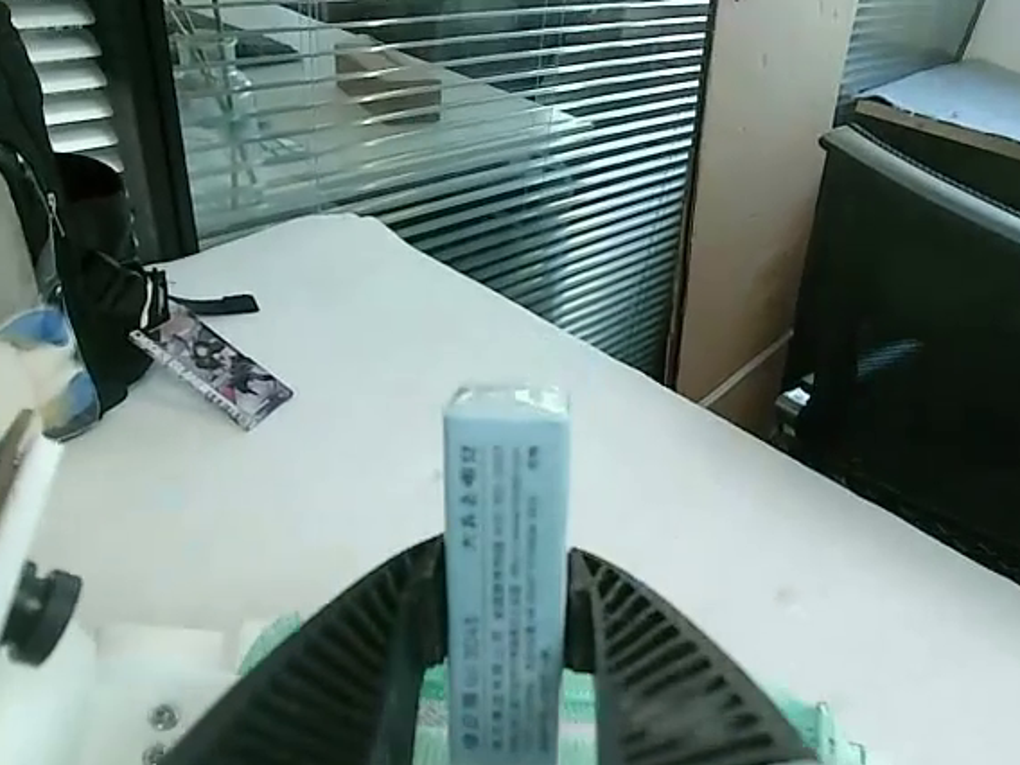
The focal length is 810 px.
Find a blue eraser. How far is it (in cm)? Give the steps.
Pixel: (507, 595)
Endpoints: (448, 599), (566, 599)
Apparent span = 566 - 448 = 118 px
Actual span ≈ 1.8 cm
Depth = focal length * actual span / apparent span = 810 * 1.8 / 118 = 12.4 cm
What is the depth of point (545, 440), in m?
0.118
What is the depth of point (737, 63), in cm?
107.6
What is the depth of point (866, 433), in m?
0.716
